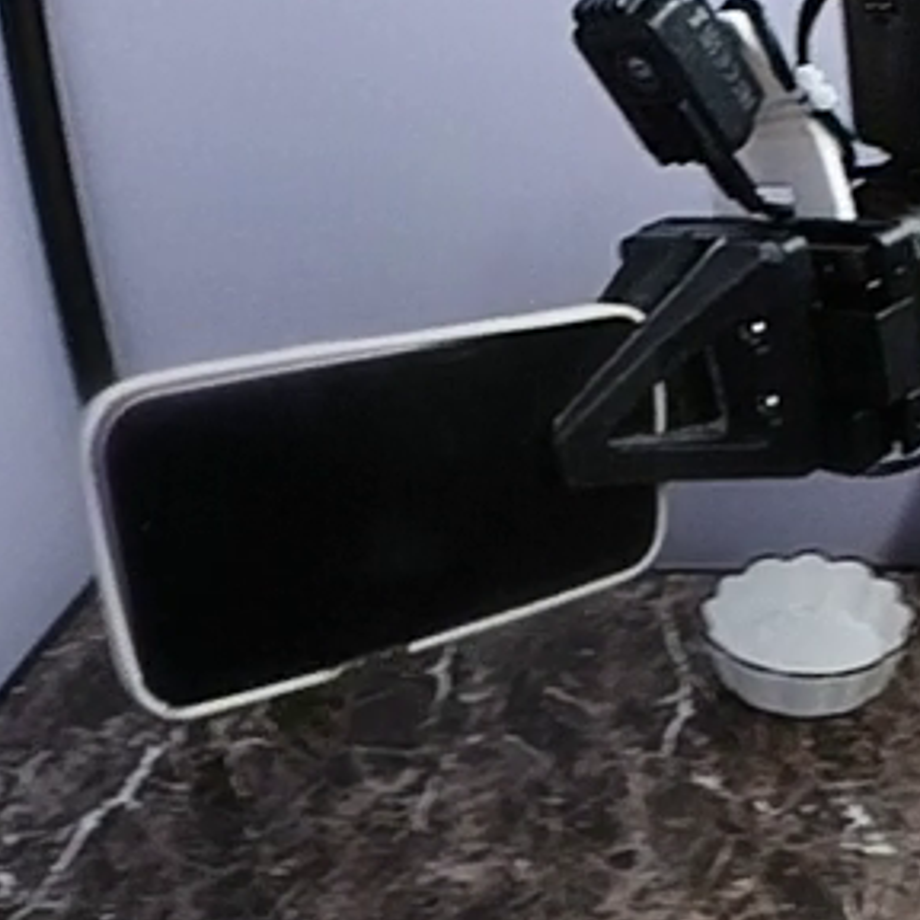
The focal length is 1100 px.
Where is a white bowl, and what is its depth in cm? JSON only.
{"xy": [806, 630], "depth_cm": 66.9}
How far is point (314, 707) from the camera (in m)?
0.715
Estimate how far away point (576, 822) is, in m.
0.599
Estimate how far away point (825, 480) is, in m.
0.848
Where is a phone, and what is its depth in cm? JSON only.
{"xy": [317, 509], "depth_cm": 24.1}
